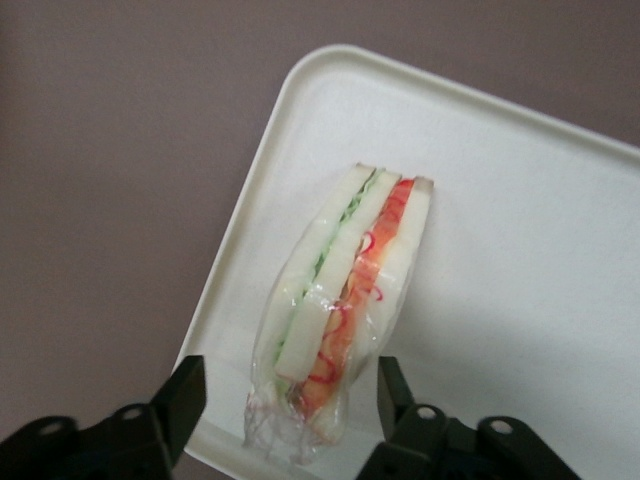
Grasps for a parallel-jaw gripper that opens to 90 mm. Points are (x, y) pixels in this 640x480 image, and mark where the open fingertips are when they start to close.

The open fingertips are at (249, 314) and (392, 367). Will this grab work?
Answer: Yes

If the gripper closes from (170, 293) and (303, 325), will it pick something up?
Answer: No

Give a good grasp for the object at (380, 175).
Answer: [[253, 309], [397, 344]]

